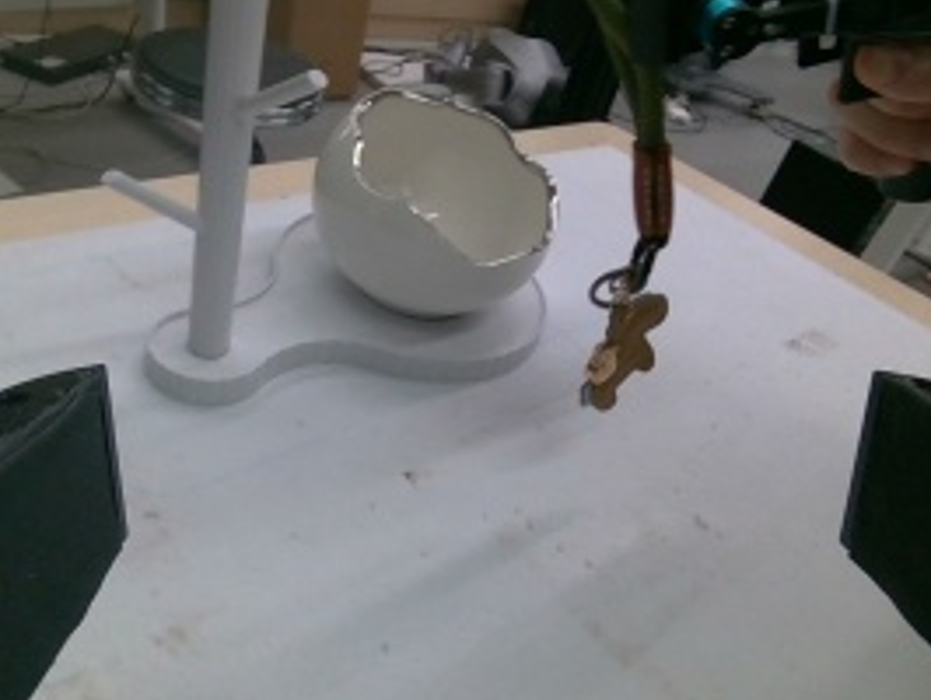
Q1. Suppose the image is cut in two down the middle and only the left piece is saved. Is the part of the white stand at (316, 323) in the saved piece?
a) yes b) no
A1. a)

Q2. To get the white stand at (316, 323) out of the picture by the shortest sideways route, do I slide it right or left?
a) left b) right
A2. a)

